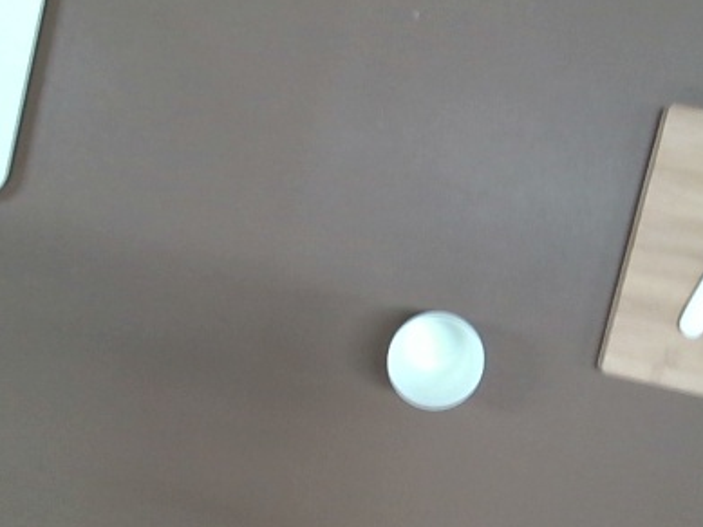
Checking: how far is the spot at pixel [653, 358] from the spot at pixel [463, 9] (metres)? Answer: Looks like 0.350 m.
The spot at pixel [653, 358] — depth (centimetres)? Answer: About 60.8 cm from the camera.
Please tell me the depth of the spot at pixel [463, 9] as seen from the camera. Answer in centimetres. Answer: It's roughly 61.7 cm from the lens.
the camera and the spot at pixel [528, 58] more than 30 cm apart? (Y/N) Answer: Y
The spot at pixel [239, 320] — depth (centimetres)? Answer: Somewhere near 64.8 cm.
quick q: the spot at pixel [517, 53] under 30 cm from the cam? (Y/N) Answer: N
